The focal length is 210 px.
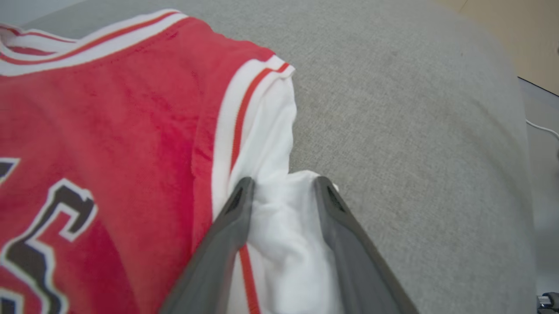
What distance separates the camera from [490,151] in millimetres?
137

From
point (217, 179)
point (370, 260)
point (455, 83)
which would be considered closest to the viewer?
point (370, 260)

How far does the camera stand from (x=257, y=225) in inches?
3.20

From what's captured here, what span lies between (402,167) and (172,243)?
0.113 m

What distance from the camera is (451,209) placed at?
0.106 metres

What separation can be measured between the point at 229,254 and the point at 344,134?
8.3 centimetres

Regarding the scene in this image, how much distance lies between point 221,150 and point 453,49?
254 mm

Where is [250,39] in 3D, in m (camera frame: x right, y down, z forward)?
(-0.021, -0.083, 0.158)

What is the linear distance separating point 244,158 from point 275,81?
0.041 meters

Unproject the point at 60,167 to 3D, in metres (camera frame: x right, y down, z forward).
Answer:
(-0.084, 0.006, 0.079)

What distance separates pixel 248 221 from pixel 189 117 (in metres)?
0.052

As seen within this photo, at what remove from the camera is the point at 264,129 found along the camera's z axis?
0.096 m

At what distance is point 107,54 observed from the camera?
0.106 m

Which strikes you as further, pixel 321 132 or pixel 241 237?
pixel 321 132

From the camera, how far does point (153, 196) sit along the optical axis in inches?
3.14

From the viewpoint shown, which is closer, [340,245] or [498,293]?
[340,245]

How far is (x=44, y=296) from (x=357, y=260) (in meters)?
0.099

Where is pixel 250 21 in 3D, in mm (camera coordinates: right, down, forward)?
(-22, -108, 176)

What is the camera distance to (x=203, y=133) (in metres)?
0.090

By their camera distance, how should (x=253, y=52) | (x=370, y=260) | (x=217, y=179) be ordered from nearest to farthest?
1. (x=370, y=260)
2. (x=217, y=179)
3. (x=253, y=52)

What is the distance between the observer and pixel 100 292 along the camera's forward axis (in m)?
0.065

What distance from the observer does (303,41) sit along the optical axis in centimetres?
16.5

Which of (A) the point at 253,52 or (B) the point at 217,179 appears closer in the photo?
(B) the point at 217,179
